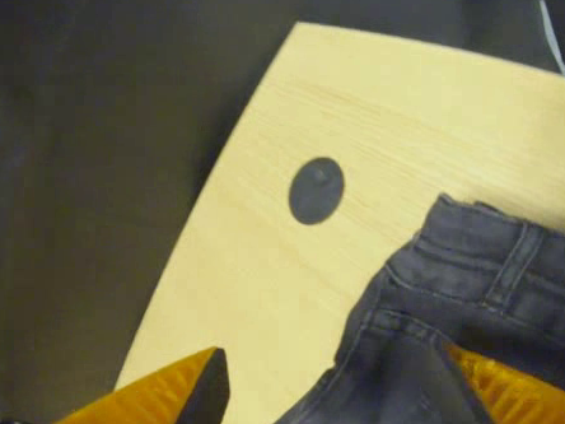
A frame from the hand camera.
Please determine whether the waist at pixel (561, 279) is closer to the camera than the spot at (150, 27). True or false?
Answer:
True.
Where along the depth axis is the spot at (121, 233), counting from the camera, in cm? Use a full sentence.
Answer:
The spot at (121, 233) appears at a camera distance of 38.6cm.
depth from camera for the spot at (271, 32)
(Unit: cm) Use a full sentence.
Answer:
The spot at (271, 32) appears at a camera distance of 37.4cm.
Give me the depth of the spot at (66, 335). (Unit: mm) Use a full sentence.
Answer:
From the lens, the spot at (66, 335) is about 392mm away.
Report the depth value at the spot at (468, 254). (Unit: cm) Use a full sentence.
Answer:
The spot at (468, 254) has a depth from the camera of 19.6cm.
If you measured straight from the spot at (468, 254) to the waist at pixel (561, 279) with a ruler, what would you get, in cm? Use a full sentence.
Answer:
Going straight from the spot at (468, 254) to the waist at pixel (561, 279) covers 5.3cm.
